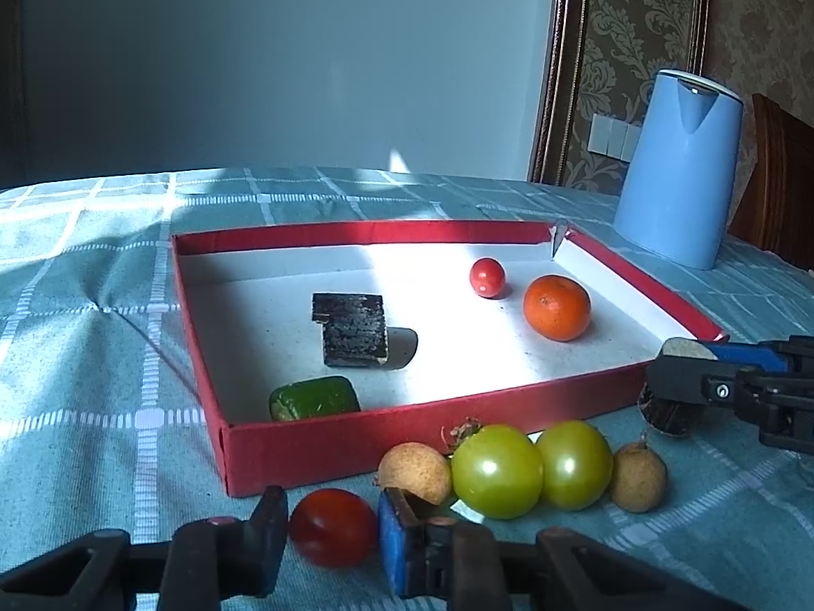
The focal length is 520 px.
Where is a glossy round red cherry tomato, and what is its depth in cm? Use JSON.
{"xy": [333, 528], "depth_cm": 14.1}
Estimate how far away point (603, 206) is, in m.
0.685
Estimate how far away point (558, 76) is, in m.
0.880
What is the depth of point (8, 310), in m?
0.274
